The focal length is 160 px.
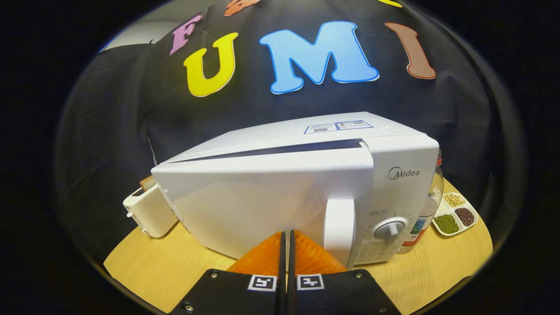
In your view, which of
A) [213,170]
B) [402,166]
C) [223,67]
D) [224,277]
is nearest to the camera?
[224,277]

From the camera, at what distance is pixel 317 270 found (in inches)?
2.81

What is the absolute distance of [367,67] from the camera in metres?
0.360

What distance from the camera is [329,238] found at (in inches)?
3.69

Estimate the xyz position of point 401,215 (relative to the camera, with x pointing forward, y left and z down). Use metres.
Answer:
(0.116, -0.120, 0.063)

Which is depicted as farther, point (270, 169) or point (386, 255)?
point (386, 255)

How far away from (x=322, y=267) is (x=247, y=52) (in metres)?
0.672

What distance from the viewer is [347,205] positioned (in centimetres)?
10.4

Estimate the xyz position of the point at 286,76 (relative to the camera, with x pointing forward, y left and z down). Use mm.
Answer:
(464, -18, -303)

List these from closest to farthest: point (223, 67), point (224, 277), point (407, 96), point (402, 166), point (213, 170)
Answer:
point (224, 277) < point (402, 166) < point (213, 170) < point (407, 96) < point (223, 67)

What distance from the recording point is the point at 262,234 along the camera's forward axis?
0.525ft

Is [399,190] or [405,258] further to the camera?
[405,258]

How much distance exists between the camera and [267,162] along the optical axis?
119mm

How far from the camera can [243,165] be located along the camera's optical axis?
0.126 meters

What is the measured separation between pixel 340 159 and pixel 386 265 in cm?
25.3

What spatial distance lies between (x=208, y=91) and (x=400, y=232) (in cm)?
73.8

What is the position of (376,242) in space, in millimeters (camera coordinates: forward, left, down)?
(140, -113, 113)

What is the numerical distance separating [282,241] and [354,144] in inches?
4.26

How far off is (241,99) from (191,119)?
27.3cm

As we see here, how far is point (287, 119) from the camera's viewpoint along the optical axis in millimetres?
521

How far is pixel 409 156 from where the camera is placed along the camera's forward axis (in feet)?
0.304

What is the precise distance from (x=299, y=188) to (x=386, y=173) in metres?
0.069

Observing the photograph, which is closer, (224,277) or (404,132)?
(224,277)
